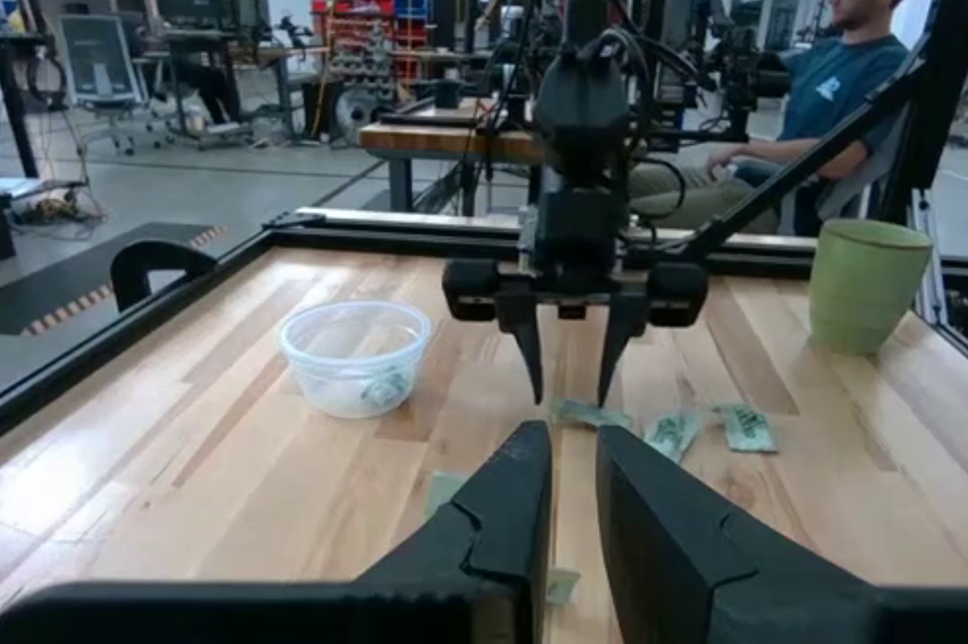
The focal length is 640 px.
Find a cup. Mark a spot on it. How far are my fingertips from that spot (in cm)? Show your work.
Where the fingertips would meet: pixel (580, 459), depth ~ 11.0 cm
Cup: pixel (874, 255), depth ~ 52.2 cm
Forward = object depth - fingertip depth = 52.2 - 11.0 = 41.2 cm
Right of the fingertips ~ 28.0 cm
Down from the fingertips ~ -9.5 cm
Straight-line distance = sqrt(forward**2 + right**2 + down**2) = sqrt(41.2**2 + 28.0**2 + (-9.5)**2) = 50.7 cm
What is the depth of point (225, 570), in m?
0.314
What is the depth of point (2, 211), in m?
3.015
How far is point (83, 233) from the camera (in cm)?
338.2
